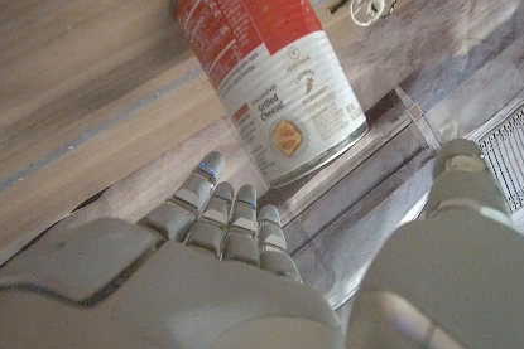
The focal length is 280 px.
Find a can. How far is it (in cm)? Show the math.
Location: (241, 9)
Opposite edges: (214, 86), (322, 28)
Span in pixels = √((322 − 214)² + (86 − 28)²) = 123 px
True span ≈ 5.8 cm
Depth = focal length × true span ÷ span in pixels = 280 × 5.8 ÷ 123 = 13.2 cm
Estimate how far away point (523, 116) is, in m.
0.584
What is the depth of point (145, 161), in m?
0.463
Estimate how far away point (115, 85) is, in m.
0.179
